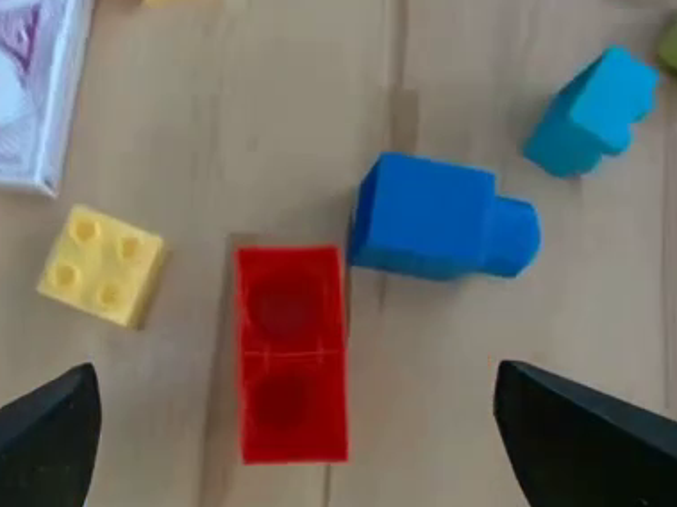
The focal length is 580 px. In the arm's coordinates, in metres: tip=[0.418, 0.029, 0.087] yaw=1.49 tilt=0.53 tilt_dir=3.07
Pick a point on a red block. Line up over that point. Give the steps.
Red block: at (290, 354)
Where the gripper would land: (294, 399)
Offset right in the image ≈ -0.001 m
Offset up in the image ≈ 0.013 m
Image right, in the arm's axes = (cos(yaw), sin(yaw)) = (cos(1.49), sin(1.49)) = (0.081, 0.997)
Image up, in the arm's axes = (-sin(yaw), cos(yaw)) = (-0.997, 0.081)
Move = offset right × image right + offset up × image up = -0.001 × (0.081, 0.997) + 0.013 × (-0.997, 0.081) = (-0.013, 0.000) m
Goal = tip + move = (0.418, 0.029) + (-0.013, 0.000) = (0.405, 0.029) m
Length of the move = √((-0.013)² + 0.000²) = 0.013 m
Lined up already (within 0.02 m)? 0.013 < 0.02, so yes
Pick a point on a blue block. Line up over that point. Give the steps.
Blue block: at (440, 220)
Where the gripper would land: (294, 399)
Offset right in the image ≈ 0.047 m
Offset up in the image ≈ 0.055 m
Image right, in the arm's axes = (cos(yaw), sin(yaw)) = (cos(1.49), sin(1.49)) = (0.081, 0.997)
Image up, in the arm's axes = (-sin(yaw), cos(yaw)) = (-0.997, 0.081)
Move = offset right × image right + offset up × image up = 0.047 × (0.081, 0.997) + 0.055 × (-0.997, 0.081) = (-0.051, 0.051) m
Goal = tip + move = (0.418, 0.029) + (-0.051, 0.051) = (0.367, 0.080) m
Length of the move = √((-0.051)² + 0.051²) = 0.072 m
Lined up already (within 0.02 m)? 0.072 ≥ 0.02, so no
